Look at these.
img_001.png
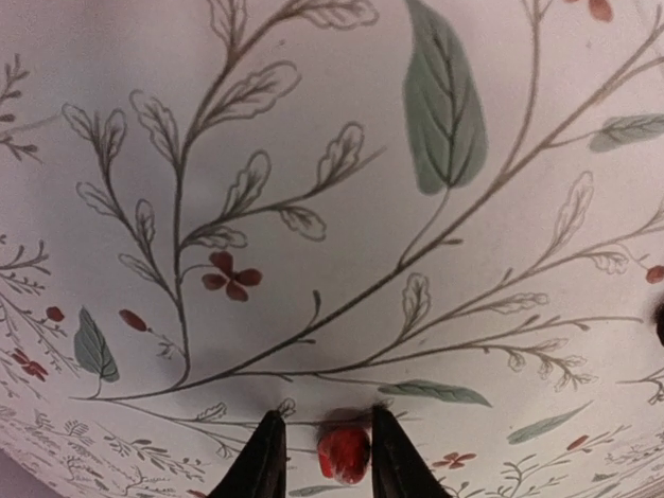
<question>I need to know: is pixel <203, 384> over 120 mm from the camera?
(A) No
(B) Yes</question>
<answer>A</answer>
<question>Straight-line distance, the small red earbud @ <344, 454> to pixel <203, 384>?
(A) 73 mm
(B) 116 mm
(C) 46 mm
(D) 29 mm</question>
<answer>C</answer>
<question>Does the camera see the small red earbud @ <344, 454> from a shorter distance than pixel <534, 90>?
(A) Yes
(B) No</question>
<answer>B</answer>
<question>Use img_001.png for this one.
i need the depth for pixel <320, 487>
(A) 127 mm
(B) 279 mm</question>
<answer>A</answer>
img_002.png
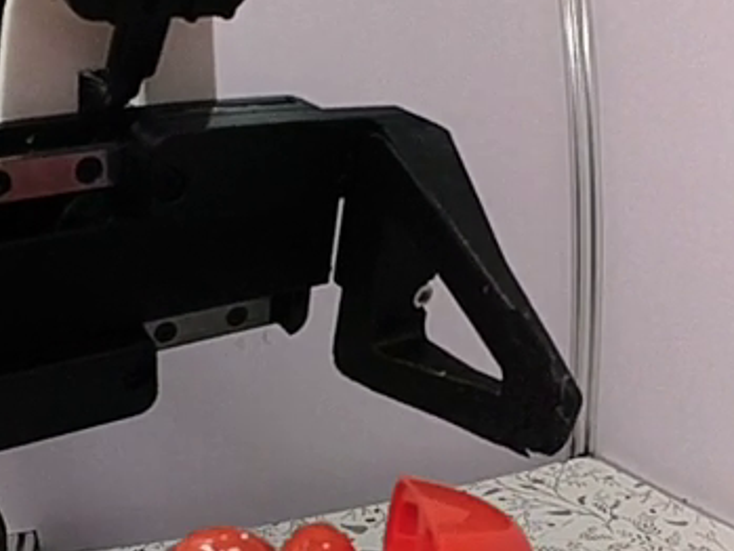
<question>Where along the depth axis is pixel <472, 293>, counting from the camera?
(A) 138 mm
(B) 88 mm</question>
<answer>A</answer>
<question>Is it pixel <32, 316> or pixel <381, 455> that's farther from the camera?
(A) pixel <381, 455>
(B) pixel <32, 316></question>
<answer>A</answer>
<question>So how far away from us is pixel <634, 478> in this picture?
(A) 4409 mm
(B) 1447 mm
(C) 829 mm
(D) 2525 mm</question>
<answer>C</answer>
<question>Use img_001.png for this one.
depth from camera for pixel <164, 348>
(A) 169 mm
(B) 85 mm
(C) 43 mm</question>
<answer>B</answer>
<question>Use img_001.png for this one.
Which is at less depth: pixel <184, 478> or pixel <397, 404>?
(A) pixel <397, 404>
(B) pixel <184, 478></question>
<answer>A</answer>
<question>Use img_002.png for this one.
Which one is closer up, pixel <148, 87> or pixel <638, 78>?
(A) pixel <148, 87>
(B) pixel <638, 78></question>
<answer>A</answer>
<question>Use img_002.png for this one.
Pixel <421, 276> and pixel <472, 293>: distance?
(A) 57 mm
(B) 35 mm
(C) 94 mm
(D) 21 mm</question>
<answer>B</answer>
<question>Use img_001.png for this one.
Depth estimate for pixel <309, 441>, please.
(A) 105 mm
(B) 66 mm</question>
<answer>A</answer>
